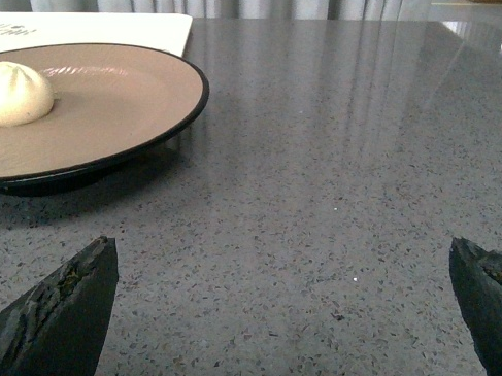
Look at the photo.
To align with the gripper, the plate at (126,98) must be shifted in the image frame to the right.
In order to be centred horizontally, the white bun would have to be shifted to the right.
